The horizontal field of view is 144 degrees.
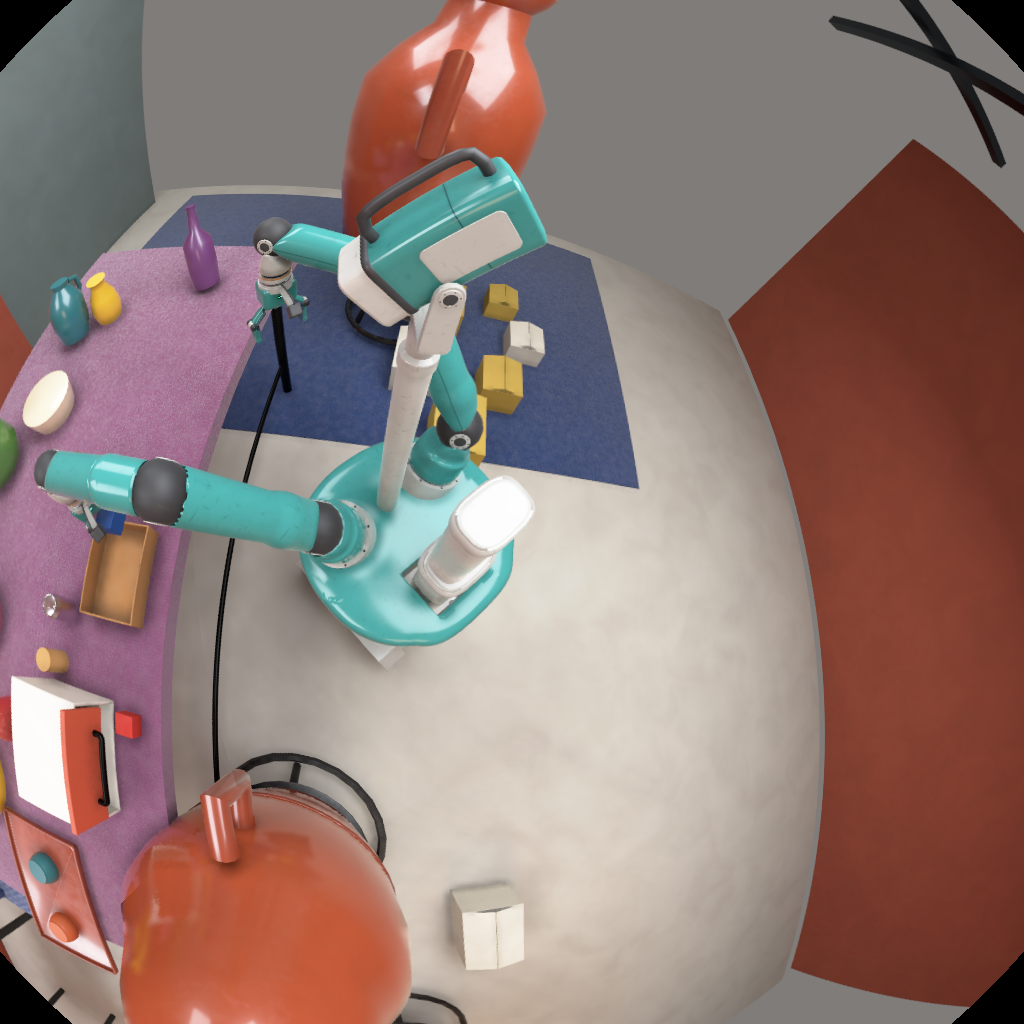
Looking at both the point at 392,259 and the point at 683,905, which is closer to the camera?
the point at 392,259

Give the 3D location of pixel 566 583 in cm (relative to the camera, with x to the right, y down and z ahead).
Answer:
(26.8, 35.2, 196.9)

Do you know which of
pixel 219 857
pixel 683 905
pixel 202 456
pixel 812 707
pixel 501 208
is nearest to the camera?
pixel 501 208

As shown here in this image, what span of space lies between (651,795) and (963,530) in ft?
8.838

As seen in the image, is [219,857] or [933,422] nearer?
[219,857]

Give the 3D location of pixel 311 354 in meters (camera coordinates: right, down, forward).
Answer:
(-1.088, -0.855, 1.910)

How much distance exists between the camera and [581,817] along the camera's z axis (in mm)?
1545

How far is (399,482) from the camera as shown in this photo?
0.823 m

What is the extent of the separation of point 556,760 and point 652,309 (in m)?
3.596

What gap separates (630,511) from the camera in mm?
2277

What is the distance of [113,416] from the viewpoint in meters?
0.727

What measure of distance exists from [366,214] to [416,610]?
0.794 m

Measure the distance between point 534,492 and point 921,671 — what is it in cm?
305.1

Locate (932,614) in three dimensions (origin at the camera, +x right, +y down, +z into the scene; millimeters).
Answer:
(2921, 712, 1669)

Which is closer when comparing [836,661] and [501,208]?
[501,208]

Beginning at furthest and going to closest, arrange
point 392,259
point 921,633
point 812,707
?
1. point 812,707
2. point 921,633
3. point 392,259

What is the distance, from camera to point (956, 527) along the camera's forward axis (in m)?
1.569

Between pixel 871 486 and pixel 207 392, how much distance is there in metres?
3.924

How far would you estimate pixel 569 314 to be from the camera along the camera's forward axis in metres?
2.759

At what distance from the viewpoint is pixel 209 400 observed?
86.0 cm

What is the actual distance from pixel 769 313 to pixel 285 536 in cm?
461.4

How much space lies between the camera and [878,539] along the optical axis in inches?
86.97

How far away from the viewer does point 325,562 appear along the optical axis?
785 mm
